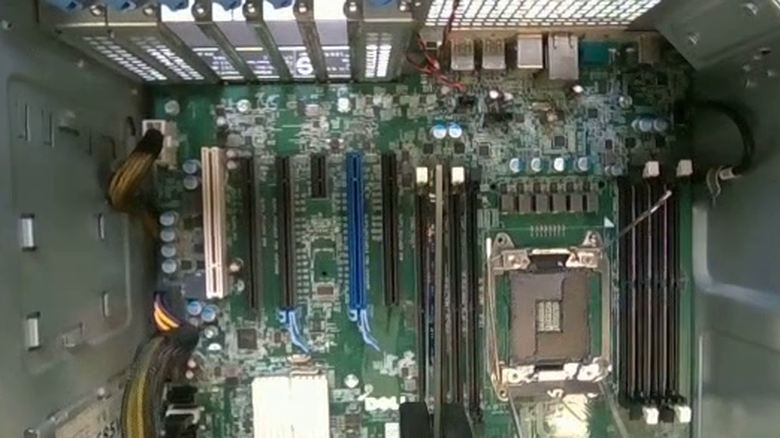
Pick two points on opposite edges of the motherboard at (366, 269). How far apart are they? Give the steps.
Real span ~ 32.1 cm
Edges: (158, 273), (688, 264)
Span in the image = sqrt((688 - 158)**2 + (273 - 264)**2) = 530 px
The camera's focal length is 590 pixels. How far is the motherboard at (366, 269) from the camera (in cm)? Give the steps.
Distance = focal length * real span / span in the image = 590 * 32.1 / 530 = 35.7 cm
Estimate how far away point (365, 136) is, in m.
0.350
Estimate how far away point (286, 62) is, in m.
0.302
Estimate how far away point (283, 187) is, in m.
0.340
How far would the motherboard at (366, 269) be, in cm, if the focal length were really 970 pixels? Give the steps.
Distance = focal length * real span / span in the image = 970 * 32.1 / 530 = 58.7 cm
